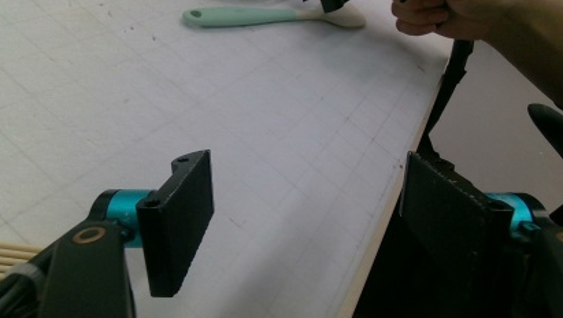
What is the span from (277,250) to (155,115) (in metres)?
0.093

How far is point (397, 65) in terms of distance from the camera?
0.973 ft

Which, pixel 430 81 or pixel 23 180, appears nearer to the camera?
pixel 23 180

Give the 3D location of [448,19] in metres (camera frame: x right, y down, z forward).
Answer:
(0.164, -0.136, 0.289)

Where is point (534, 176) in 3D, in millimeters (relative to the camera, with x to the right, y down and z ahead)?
(1456, 99, 1702)

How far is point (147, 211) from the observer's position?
0.063 m

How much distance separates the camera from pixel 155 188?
13.4 cm

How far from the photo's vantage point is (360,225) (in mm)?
167

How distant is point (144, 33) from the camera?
0.186 m

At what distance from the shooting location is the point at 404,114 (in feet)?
0.820

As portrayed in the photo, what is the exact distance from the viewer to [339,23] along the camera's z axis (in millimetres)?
295

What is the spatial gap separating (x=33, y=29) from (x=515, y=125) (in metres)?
2.516

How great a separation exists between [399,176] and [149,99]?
0.538ft

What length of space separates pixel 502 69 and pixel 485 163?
4.904 ft

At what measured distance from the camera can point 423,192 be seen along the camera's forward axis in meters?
0.092

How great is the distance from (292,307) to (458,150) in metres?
1.693

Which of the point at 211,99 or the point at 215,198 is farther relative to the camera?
the point at 211,99

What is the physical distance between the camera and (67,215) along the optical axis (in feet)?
0.376

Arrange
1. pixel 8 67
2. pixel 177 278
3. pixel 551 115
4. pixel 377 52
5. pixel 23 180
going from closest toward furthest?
pixel 177 278, pixel 23 180, pixel 8 67, pixel 377 52, pixel 551 115

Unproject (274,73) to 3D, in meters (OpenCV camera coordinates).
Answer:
(-0.005, -0.061, 0.213)

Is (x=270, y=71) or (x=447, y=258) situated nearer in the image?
(x=447, y=258)

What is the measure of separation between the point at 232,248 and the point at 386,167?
0.122m

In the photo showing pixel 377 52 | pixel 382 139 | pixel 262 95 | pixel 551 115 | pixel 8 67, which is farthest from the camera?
pixel 551 115
